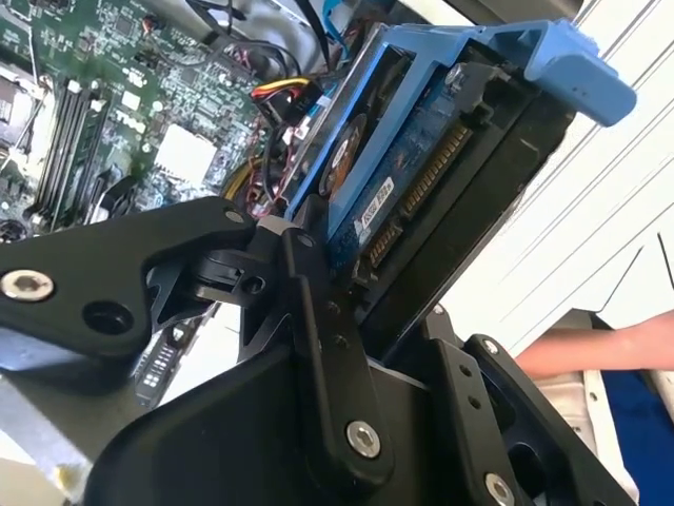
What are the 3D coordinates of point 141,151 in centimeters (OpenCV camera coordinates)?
(-17.9, -9.3, 38.1)

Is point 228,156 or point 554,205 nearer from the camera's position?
point 228,156

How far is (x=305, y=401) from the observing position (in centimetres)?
7.0

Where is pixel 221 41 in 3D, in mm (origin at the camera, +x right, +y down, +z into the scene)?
(-92, -169, 333)

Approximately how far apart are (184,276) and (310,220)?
4.9 cm

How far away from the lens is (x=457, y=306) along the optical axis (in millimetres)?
482

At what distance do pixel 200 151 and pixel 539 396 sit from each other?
0.348 metres

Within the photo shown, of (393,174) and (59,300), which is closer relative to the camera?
(59,300)

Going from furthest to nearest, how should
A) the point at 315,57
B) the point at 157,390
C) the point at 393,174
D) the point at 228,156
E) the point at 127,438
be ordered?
the point at 157,390 > the point at 228,156 > the point at 315,57 > the point at 393,174 > the point at 127,438

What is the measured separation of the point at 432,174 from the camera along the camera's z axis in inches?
3.93

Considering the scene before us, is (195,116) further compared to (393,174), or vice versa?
(195,116)

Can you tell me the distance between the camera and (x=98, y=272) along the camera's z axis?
71mm

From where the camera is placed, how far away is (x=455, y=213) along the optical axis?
0.097m

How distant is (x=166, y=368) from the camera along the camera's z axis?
0.410m

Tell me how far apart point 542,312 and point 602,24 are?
30.0 cm

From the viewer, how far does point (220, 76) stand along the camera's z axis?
1.140ft

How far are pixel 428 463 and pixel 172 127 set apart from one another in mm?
364

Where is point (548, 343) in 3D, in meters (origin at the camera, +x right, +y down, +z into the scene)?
(0.341, 0.146, 0.666)

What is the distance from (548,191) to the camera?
0.411 metres

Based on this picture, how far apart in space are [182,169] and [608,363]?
68.3 cm

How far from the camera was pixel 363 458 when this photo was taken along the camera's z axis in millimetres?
61

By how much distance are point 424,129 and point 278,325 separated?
0.206ft

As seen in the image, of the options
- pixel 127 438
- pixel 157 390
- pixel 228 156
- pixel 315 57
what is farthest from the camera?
pixel 157 390
